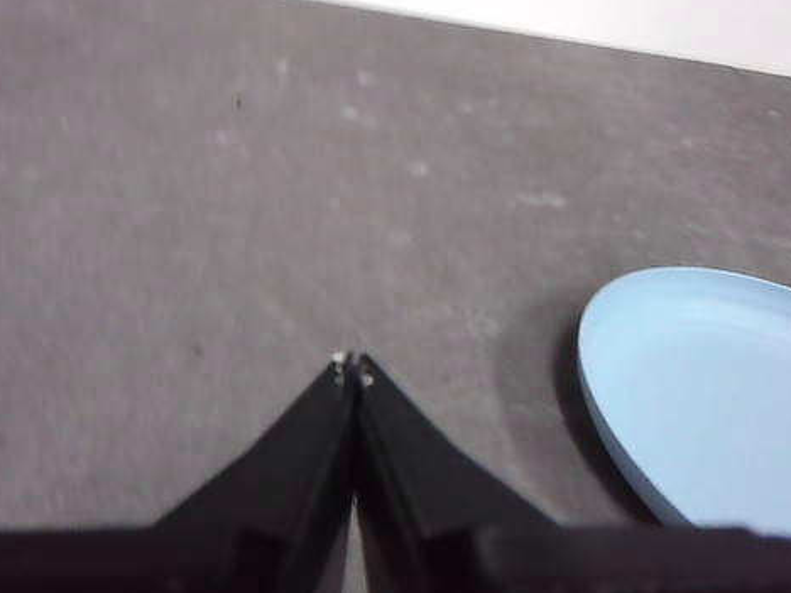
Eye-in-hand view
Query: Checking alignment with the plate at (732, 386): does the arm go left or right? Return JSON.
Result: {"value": "right"}
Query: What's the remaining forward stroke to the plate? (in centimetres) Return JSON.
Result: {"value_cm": 18.9}
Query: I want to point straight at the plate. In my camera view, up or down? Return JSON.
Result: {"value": "down"}
